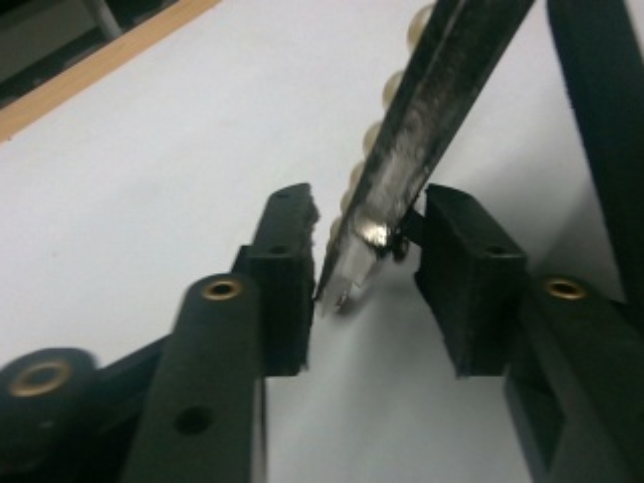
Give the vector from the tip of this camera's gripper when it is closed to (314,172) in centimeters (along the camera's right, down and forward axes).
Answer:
(-1.3, -3.1, 11.9)

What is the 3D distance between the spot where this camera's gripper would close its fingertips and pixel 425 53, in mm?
46

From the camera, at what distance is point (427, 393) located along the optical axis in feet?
0.475

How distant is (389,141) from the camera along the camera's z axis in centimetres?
8.0

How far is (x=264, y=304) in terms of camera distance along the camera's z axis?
0.085 m

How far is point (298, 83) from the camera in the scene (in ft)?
0.940

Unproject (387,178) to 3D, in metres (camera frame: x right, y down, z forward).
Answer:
(0.013, -0.012, 0.085)

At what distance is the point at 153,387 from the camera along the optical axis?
0.058 metres

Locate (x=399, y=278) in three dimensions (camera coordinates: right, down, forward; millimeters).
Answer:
(31, 15, 176)

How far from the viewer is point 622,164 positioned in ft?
0.326

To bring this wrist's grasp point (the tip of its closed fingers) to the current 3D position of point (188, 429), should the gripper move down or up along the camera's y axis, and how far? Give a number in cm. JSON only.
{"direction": "down", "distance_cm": 2.8}

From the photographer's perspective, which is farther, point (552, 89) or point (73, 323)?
point (552, 89)

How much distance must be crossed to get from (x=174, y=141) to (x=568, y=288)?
244mm

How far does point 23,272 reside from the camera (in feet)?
0.712

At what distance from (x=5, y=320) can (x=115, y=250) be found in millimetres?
54

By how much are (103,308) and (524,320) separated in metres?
0.176

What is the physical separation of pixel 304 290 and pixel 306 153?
0.533 ft

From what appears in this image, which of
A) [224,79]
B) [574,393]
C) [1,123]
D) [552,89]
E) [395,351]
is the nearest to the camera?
[574,393]

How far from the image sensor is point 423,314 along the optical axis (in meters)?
0.164

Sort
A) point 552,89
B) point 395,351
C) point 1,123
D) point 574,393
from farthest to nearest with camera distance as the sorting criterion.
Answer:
point 1,123, point 552,89, point 395,351, point 574,393

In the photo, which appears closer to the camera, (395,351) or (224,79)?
(395,351)

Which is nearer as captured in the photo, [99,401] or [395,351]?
[99,401]

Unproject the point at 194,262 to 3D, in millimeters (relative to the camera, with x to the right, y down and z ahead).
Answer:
(-58, 10, 201)

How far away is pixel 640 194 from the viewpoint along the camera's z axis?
0.103m

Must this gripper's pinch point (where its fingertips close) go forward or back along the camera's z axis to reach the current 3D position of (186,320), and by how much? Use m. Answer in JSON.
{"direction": "back", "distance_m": 0.037}

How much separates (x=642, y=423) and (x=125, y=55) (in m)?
0.454

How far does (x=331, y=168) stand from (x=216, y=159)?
6.8cm
